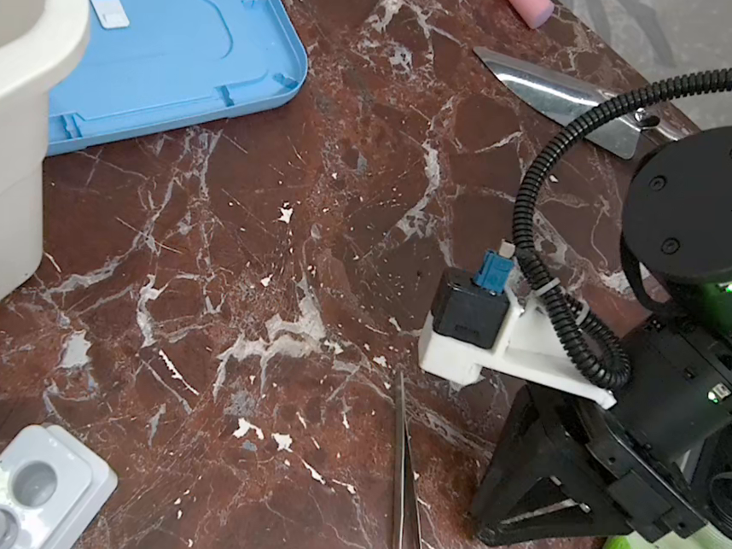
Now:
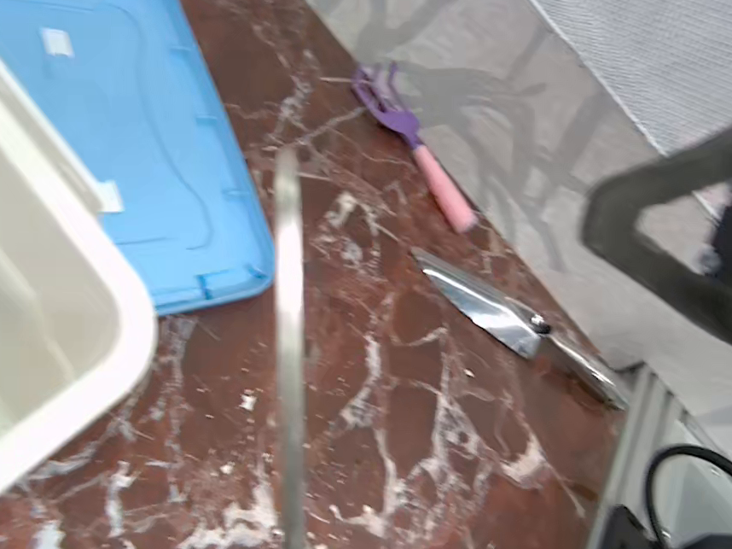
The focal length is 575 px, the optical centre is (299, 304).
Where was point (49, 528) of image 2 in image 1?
[77, 337]
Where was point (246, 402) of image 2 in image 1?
[285, 215]
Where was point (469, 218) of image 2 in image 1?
[546, 9]
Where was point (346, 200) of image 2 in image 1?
[391, 1]
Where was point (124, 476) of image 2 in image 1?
[152, 289]
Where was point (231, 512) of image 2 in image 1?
[274, 324]
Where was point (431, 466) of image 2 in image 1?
hidden
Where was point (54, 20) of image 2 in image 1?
out of view
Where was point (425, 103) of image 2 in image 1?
out of view
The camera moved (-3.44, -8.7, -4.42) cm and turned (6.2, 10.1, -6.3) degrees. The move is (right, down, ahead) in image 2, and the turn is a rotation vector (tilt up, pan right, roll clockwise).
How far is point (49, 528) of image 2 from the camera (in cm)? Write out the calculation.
In image 1: (77, 337)
Lens distortion: small, but non-square pixels can throw off triangulation
Depth by eye ≈ 33.1 cm
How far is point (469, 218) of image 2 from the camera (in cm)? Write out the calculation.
In image 1: (546, 9)
Lens distortion: small, but non-square pixels can throw off triangulation
Depth by eye ≈ 63.6 cm
